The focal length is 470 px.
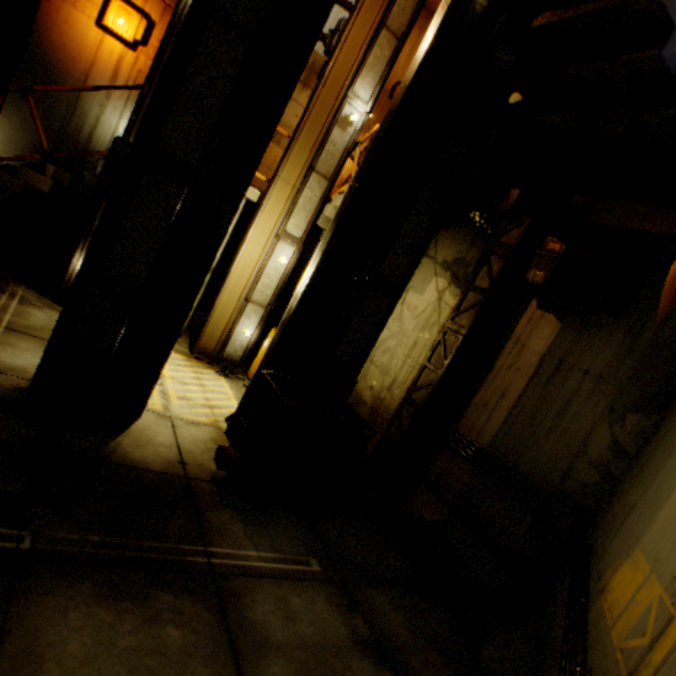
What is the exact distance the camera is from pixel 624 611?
10.5ft

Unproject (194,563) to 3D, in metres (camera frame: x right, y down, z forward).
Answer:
(-1.28, 2.03, 4.10)

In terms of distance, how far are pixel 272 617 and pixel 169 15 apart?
11337mm

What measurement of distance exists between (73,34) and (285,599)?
35.9 feet

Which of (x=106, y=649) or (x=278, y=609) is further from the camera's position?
(x=278, y=609)

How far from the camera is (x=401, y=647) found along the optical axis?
4.30 meters

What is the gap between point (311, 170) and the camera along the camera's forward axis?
383 inches

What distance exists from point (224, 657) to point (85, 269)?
3.96 m

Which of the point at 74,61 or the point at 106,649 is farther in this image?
the point at 74,61

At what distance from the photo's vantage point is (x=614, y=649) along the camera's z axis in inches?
119

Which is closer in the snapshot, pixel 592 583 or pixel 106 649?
pixel 106 649

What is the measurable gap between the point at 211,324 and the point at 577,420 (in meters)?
7.14

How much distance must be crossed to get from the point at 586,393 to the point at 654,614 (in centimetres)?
375

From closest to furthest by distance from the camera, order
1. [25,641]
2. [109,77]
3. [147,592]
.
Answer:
[25,641], [147,592], [109,77]

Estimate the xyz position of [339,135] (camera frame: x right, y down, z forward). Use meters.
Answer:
(0.06, -4.07, 9.80)

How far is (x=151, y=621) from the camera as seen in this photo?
11.0 feet

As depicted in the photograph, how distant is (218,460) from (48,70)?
8.91 m

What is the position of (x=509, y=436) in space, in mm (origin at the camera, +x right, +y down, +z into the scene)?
(2607, 1514, 6836)

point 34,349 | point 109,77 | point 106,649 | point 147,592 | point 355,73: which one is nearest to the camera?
point 106,649

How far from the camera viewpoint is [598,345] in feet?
20.6

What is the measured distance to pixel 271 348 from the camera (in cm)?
671

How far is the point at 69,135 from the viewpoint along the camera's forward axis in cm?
1014

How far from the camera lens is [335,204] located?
989 centimetres
